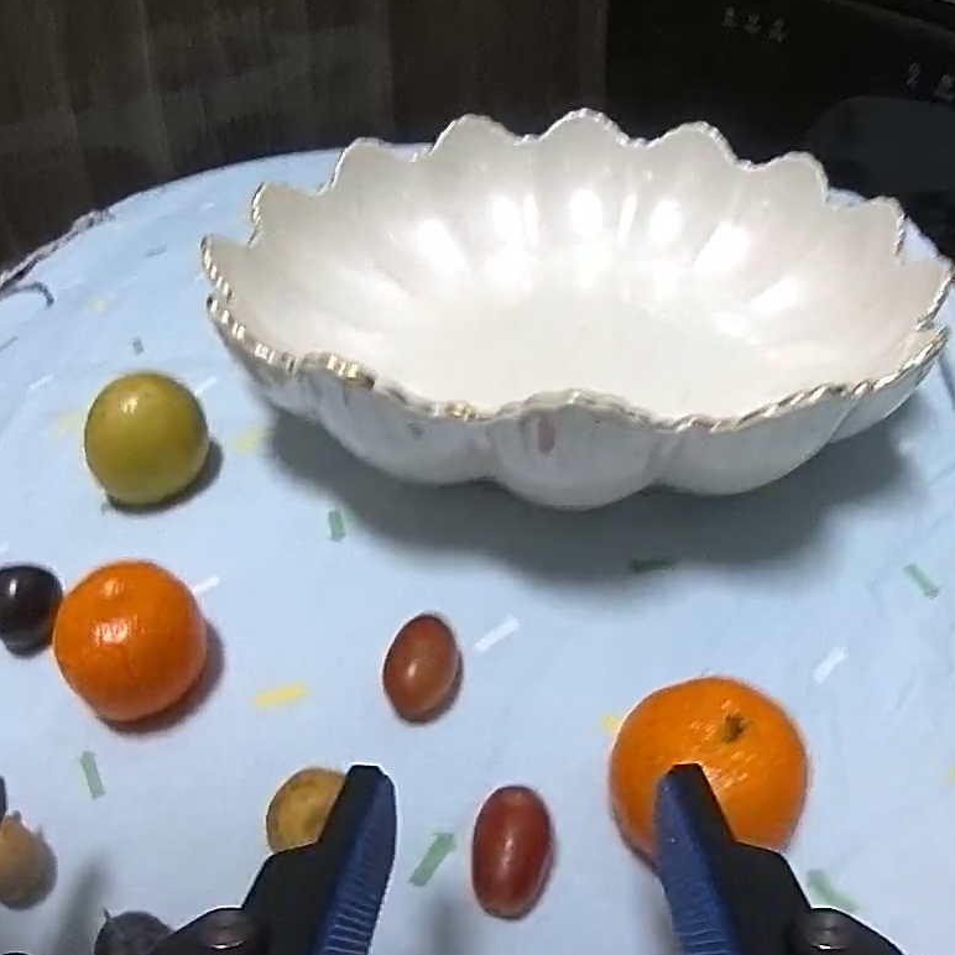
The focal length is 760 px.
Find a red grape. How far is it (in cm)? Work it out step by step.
Position in the image: (512, 850)
Edge pixels: (470, 847), (554, 858)
Span in the image = √((554 − 470)² + (858 − 847)²) = 85 px
True span ≈ 1.9 cm
Distance from the camera = focal length × true span ÷ span in the image = 760 × 1.9 ÷ 85 = 17.0 cm
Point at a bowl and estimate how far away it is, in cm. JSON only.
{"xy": [389, 421], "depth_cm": 19.6}
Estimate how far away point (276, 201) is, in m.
0.300
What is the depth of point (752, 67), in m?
0.519
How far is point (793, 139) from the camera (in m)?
0.528
